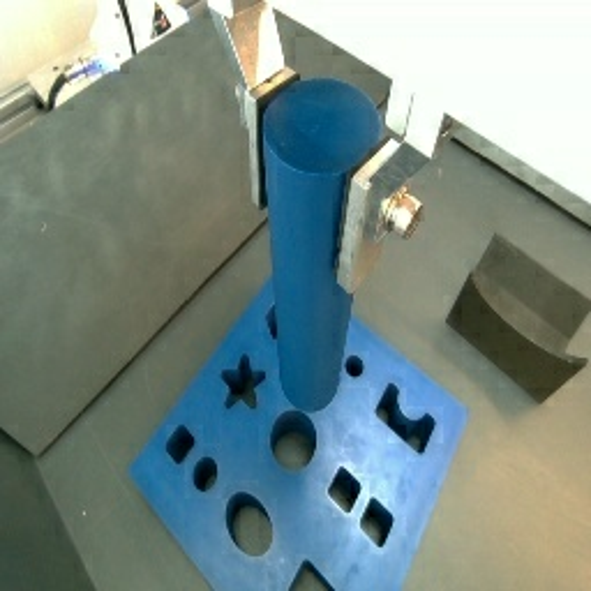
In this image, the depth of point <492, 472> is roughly 14.3 inches.
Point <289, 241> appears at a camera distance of 5.3 inches.
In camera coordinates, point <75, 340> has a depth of 15.1 inches.
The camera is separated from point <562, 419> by 15.1 inches.
